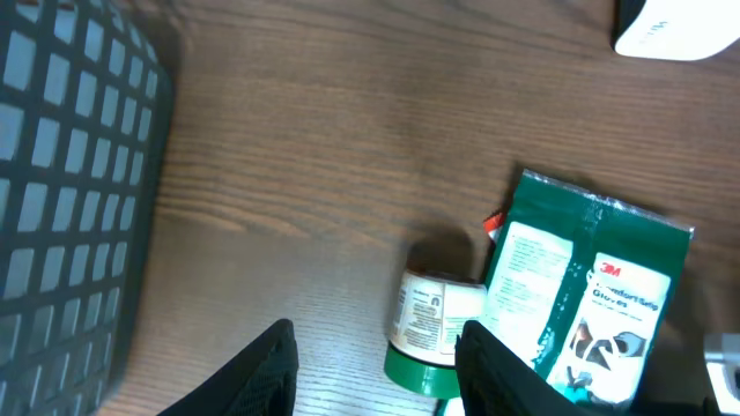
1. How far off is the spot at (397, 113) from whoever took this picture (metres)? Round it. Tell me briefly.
Approximately 0.34 meters.
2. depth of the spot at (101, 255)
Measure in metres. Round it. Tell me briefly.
It's 0.27 meters away.
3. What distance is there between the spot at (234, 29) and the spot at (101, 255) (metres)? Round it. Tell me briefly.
Close to 0.23 meters.
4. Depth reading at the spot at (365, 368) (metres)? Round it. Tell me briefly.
I'd estimate 0.33 meters.
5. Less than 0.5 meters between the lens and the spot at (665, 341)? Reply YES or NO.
YES.
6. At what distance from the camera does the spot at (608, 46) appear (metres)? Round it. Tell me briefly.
Estimated at 0.34 meters.
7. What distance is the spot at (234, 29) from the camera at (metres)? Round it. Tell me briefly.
Its depth is about 0.36 meters.
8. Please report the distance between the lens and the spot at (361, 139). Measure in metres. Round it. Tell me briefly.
It's about 0.34 meters away.
